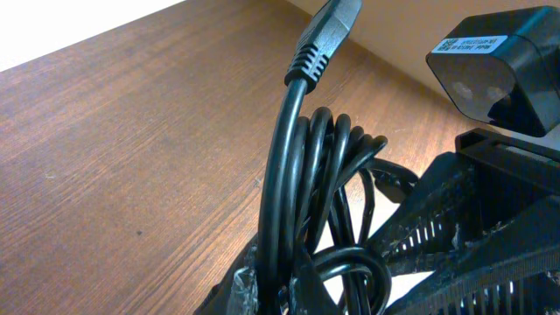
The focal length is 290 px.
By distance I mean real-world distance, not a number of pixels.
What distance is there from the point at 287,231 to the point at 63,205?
0.382m

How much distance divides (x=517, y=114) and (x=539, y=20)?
35 millimetres

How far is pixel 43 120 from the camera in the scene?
403mm

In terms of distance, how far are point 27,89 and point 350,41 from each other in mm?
692

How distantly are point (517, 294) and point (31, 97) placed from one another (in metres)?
0.576

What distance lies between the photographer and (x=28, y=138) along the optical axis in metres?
0.383

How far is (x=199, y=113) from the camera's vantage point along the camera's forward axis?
486 millimetres

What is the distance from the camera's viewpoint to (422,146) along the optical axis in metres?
0.594

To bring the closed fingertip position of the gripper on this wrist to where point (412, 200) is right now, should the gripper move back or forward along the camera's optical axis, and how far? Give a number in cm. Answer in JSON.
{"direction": "forward", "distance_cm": 4.8}

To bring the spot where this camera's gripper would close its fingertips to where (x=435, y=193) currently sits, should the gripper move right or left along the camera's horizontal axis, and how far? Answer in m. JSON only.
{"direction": "right", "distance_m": 0.078}

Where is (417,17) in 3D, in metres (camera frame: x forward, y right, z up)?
(0.652, 0.318, 0.327)

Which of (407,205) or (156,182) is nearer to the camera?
(407,205)

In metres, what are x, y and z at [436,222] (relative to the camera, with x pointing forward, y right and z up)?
(0.145, 0.080, -0.033)

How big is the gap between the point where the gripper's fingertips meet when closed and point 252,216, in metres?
0.319

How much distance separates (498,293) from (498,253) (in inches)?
1.14

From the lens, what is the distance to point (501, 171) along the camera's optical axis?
0.414 ft

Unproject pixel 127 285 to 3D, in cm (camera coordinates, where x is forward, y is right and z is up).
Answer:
(32.0, -17.4, -14.5)

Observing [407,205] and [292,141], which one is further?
[407,205]

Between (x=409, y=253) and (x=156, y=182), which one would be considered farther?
(x=156, y=182)

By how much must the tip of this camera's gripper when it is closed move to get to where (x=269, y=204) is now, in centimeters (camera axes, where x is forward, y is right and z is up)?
(-1.2, -0.2, 2.0)

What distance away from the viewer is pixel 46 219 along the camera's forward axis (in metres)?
0.336

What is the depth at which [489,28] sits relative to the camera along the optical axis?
104 millimetres

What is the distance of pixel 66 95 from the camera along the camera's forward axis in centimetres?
43.6

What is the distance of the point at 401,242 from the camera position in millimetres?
143

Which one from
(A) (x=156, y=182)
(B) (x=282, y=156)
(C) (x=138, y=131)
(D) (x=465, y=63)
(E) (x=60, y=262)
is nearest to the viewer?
(B) (x=282, y=156)

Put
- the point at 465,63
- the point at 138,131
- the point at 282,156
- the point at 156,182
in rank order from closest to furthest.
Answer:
the point at 282,156
the point at 465,63
the point at 156,182
the point at 138,131

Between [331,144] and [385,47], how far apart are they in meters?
0.733
